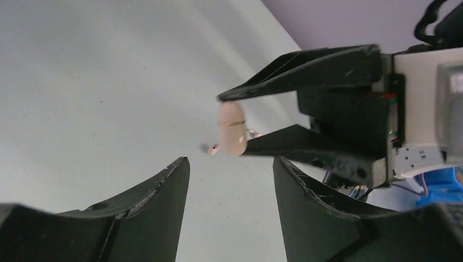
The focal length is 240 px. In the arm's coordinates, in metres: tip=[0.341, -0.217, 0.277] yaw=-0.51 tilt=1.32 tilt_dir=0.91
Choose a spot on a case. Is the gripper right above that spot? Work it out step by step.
Case: at (231, 129)
Spot straight below the gripper: (146, 204)
Gap right in the picture ≈ 0.011 m
Gap up in the picture ≈ 0.033 m
Picture right, in the arm's axes = (cos(yaw), sin(yaw)) = (cos(-0.51), sin(-0.51)) = (0.873, -0.488)
Picture up, in the arm's axes = (-sin(yaw), cos(yaw)) = (0.488, 0.873)
Move = gap right · picture right + gap up · picture up = 0.011 · (0.873, -0.488) + 0.033 · (0.488, 0.873) = (0.026, 0.023) m
Target = tip + move = (0.341, -0.217) + (0.026, 0.023) = (0.367, -0.194) m
Length of the move = √(0.026² + 0.023²) = 0.035 m
Lined up (within 0.02 m)? 0.035 ≥ 0.02, so no
